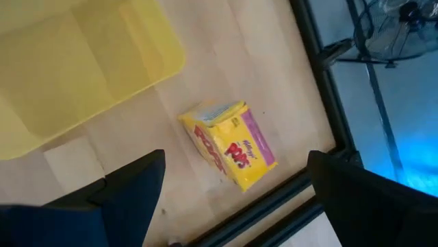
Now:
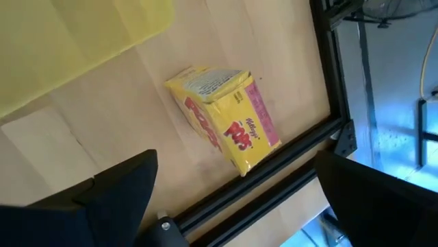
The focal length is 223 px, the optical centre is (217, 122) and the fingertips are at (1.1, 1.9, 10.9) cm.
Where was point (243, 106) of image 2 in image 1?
[240, 130]
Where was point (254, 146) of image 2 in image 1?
[252, 165]
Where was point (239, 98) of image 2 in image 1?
[236, 122]
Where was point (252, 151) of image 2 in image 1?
[250, 169]
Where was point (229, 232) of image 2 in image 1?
out of view
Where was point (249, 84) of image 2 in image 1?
[244, 111]
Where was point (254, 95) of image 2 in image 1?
[249, 120]
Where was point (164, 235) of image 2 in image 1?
out of view
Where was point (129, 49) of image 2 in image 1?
[150, 88]
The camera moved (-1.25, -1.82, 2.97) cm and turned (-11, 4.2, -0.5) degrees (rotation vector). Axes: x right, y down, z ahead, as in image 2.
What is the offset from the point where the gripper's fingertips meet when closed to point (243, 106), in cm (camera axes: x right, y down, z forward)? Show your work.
Match in image 1: (240, 130)
Lens distortion: small
With the camera's turn undone = (240, 130) rotated by (11, -4.2, 0.5) degrees = (224, 87)
Shift in x = 224 - 243 = -19 px
Pixels from centre = 224 - 217 = 7 px
Depth = (focal length · move right - pixels from centre · move ahead) / shift = (223 · (-1.25) - 7 · 2.97) / (-19) = (-278.75 - 20.79) / (-19) = -299.54 / (-19) = 15.8 cm
Right of the camera = (x - centre x) · depth / focal length = (243 - 217) · 15.8 / 223 = 1.8 cm
Down from the camera = (y - centre y) · depth / focal length = (106 - 122) · 15.8 / 223 = -1.1 cm
From the fingertips = (right, down, depth) - fingertips = (1.8, -1.1, 15.8) - (1.1, 1.9, 10.9) = (0.7, -3.0, 4.9) cm
Would closing now pinch that exact spot? no
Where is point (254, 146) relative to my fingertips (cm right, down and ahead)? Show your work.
Match in image 1: (252, 165)
Lens distortion: small
With the camera's turn undone = (252, 165) rotated by (11, -4.2, 0.5) degrees = (235, 122)
Shift in y = 122 - 146 = -24 px
Pixels from centre = 122 - 122 = 0 px
Depth = (focal length · move down - pixels from centre · move ahead) / shift = (223 · (-1.82) - 0 · 2.97) / (-24) = (-405.86 - 0) / (-24) = -405.86 / (-24) = 16.9 cm
Right of the camera = (x - centre x) · depth / focal length = (254 - 217) · 16.9 / 223 = 2.8 cm
Down from the camera = (y - centre y) · depth / focal length = (146 - 122) · 16.9 / 223 = 1.8 cm
From the fingertips = (right, down, depth) - fingertips = (2.8, 1.8, 16.9) - (1.1, 1.9, 10.9) = (1.7, -0.1, 6.0) cm
Would closing now pinch that exact spot? no
